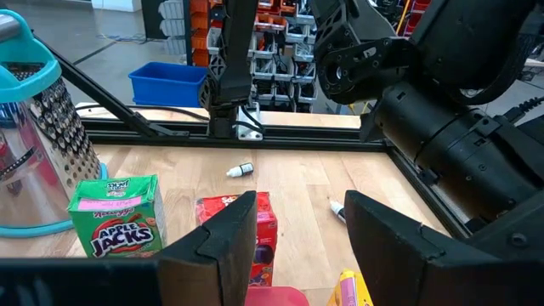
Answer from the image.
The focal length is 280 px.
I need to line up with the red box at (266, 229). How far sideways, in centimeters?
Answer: left 1.7
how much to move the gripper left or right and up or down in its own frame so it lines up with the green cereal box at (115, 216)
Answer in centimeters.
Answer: left 16.2; down 9.1
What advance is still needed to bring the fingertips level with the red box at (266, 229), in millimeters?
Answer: 122
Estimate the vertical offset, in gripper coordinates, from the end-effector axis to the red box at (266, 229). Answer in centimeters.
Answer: down 10.2
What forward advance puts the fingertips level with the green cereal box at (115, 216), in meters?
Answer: 0.127
